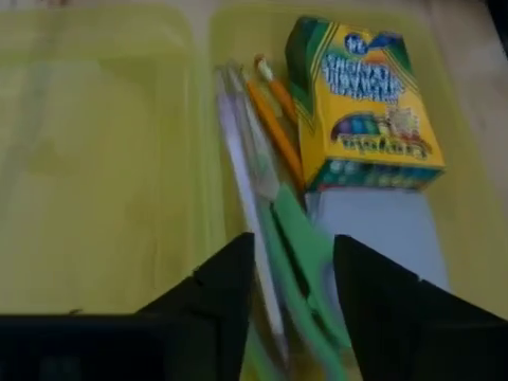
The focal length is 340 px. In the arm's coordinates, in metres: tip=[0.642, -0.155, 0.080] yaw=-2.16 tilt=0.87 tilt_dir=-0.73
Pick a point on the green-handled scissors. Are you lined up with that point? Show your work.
Green-handled scissors: at (298, 254)
Spot straight below the gripper: (274, 289)
Error right in the image ≈ 0.011 m
Error up in the image ≈ 0.016 m
Image right, in the arm's axes = (cos(yaw), sin(yaw)) = (cos(-2.16), sin(-2.16)) = (-0.556, -0.831)
Image up, in the arm's axes = (-sin(yaw), cos(yaw)) = (0.831, -0.556)
Move = error right * image right + error up * image up = 0.011 * (-0.556, -0.831) + 0.016 * (0.831, -0.556) = (0.007, -0.018) m
Goal = tip + move = (0.642, -0.155) + (0.007, -0.018) = (0.649, -0.173) m
Distance to move = sqrt(0.007^2 + (-0.018)^2) = 0.019 m
Lined up (within 0.02 m)? 0.019 < 0.02, so yes
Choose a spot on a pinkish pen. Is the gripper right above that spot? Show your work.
Pinkish pen: at (237, 149)
Spot straight below the gripper: (274, 289)
Error right in the image ≈ -0.019 m
Error up in the image ≈ 0.069 m
Image right, in the arm's axes = (cos(yaw), sin(yaw)) = (cos(-2.16), sin(-2.16)) = (-0.556, -0.831)
Image up, in the arm's axes = (-sin(yaw), cos(yaw)) = (0.831, -0.556)
Move = error right * image right + error up * image up = -0.019 * (-0.556, -0.831) + 0.069 * (0.831, -0.556) = (0.068, -0.023) m
Goal = tip + move = (0.642, -0.155) + (0.068, -0.023) = (0.710, -0.178) m
Distance to move = sqrt(0.068^2 + (-0.023)^2) = 0.072 m
Lined up (within 0.02 m)? 0.072 >= 0.02, so no
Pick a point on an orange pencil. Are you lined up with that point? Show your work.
Orange pencil: at (273, 124)
Spot straight below the gripper: (274, 289)
Error right in the image ≈ -0.001 m
Error up in the image ≈ 0.091 m
Image right, in the arm's axes = (cos(yaw), sin(yaw)) = (cos(-2.16), sin(-2.16)) = (-0.556, -0.831)
Image up, in the arm's axes = (-sin(yaw), cos(yaw)) = (0.831, -0.556)
Move = error right * image right + error up * image up = -0.001 * (-0.556, -0.831) + 0.091 * (0.831, -0.556) = (0.076, -0.050) m
Goal = tip + move = (0.642, -0.155) + (0.076, -0.050) = (0.718, -0.205) m
Distance to move = sqrt(0.076^2 + (-0.050)^2) = 0.091 m
Lined up (within 0.02 m)? 0.091 >= 0.02, so no
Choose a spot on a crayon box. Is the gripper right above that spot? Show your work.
Crayon box: at (367, 101)
Spot straight below the gripper: (274, 289)
Error right in the image ≈ 0.049 m
Error up in the image ≈ 0.100 m
Image right, in the arm's axes = (cos(yaw), sin(yaw)) = (cos(-2.16), sin(-2.16)) = (-0.556, -0.831)
Image up, in the arm's axes = (-sin(yaw), cos(yaw)) = (0.831, -0.556)
Move = error right * image right + error up * image up = 0.049 * (-0.556, -0.831) + 0.100 * (0.831, -0.556) = (0.056, -0.096) m
Goal = tip + move = (0.642, -0.155) + (0.056, -0.096) = (0.698, -0.251) m
Distance to move = sqrt(0.056^2 + (-0.096)^2) = 0.111 m
Lined up (within 0.02 m)? 0.111 >= 0.02, so no
